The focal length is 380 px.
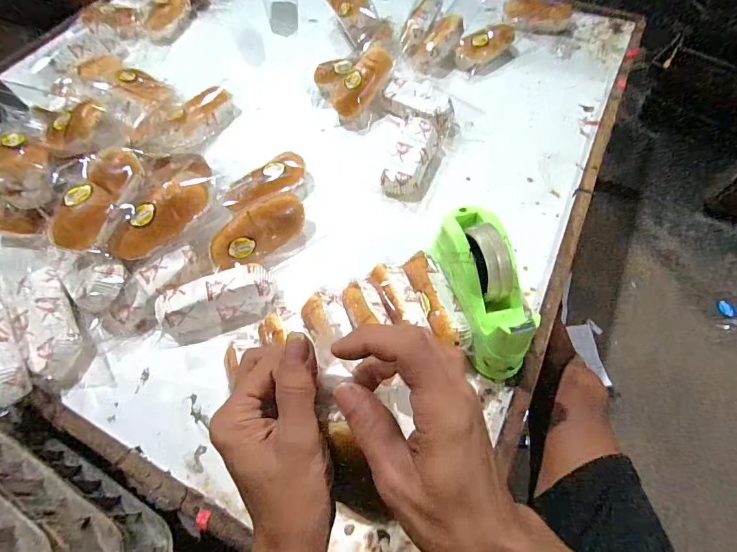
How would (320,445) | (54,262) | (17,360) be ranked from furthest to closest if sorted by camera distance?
(54,262)
(17,360)
(320,445)

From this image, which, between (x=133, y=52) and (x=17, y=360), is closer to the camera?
(x=17, y=360)

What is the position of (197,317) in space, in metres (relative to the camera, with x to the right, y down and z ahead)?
(-0.218, 0.053, 0.481)

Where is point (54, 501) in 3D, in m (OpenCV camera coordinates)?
(-0.292, 0.209, 0.350)

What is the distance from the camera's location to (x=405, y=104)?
665 mm

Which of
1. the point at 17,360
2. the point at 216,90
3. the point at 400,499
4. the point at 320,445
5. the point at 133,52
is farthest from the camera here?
the point at 133,52

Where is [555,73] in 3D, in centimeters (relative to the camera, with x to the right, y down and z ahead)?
(38.5, -41.9, 77.6)

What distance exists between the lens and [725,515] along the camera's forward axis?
2.038 ft

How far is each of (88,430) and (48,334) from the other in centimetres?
12.8

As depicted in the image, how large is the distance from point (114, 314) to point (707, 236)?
1.227 meters

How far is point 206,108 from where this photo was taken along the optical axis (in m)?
0.675

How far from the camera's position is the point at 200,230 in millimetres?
539

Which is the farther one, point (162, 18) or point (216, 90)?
point (162, 18)

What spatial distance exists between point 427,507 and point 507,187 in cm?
55.9

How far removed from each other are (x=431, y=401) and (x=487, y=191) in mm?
513

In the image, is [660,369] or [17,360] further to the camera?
[660,369]

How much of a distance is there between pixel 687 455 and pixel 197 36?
1.305 m

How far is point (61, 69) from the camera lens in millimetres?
749

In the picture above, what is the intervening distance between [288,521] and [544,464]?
15.95 inches

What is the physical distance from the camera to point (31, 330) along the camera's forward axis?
0.477m

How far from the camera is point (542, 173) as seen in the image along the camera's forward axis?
0.640 metres

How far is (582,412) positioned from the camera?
49.7cm

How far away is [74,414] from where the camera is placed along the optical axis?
1.487ft
